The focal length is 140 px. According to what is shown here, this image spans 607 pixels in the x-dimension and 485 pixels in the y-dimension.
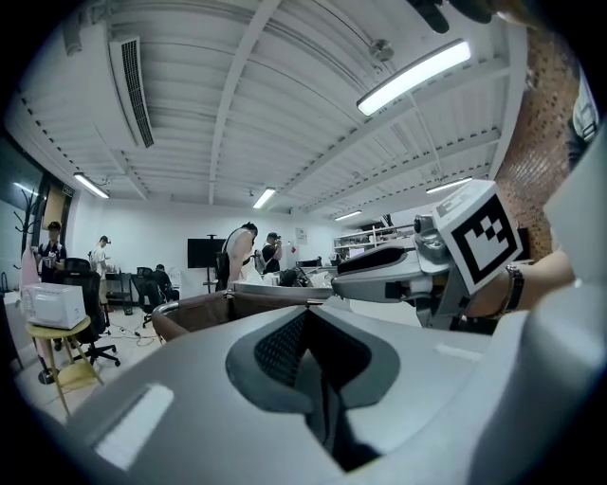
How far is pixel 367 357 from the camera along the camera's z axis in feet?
0.166

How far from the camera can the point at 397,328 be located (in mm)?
61

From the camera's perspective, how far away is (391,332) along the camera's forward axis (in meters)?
0.058

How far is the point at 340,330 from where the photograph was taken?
0.069 metres

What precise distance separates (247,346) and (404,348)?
2.79 inches

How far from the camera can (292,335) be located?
8.3 cm

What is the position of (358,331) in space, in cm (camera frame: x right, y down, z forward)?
(2.8, 4.9, 6.5)

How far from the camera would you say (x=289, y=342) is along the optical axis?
3.14 inches

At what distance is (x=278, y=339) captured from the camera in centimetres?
7.0

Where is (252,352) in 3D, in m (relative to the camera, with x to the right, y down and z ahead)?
(-0.023, 0.051, 0.050)

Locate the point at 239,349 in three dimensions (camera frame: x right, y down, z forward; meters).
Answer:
(-0.030, 0.050, 0.051)

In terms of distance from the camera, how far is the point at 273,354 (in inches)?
2.58

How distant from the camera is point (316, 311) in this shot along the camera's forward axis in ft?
0.306
